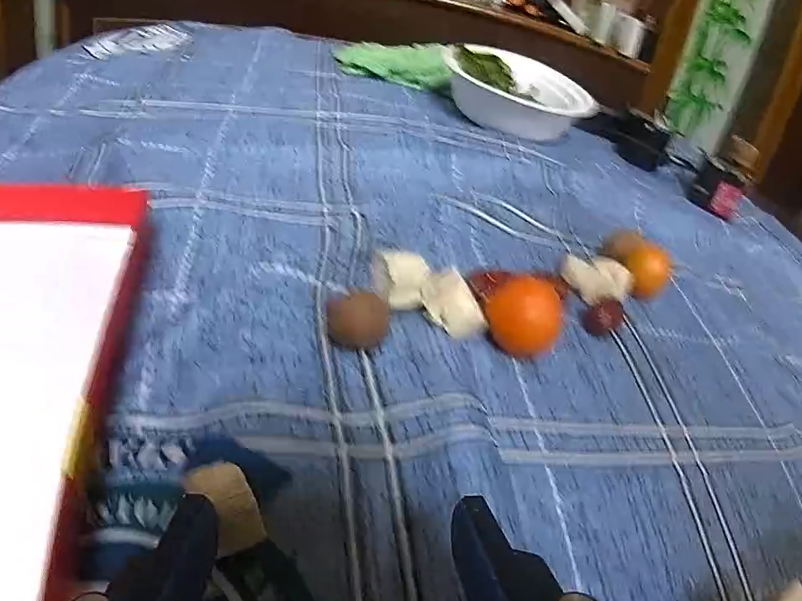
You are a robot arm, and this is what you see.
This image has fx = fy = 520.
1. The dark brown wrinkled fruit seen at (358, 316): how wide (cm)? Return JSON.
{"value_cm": 2.2}
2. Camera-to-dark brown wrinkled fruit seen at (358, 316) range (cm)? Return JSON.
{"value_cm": 17.9}
